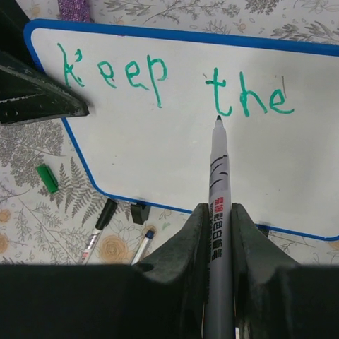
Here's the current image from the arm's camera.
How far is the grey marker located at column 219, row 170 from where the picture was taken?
I'd say 14.5cm.
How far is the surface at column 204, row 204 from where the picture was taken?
I'd say 13.8cm.
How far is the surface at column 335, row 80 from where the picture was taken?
I'd say 18.8cm.
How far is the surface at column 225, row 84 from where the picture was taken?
I'd say 22.6cm.
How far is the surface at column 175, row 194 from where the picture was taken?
I'd say 34.8cm.
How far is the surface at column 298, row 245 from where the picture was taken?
I'd say 33.8cm.
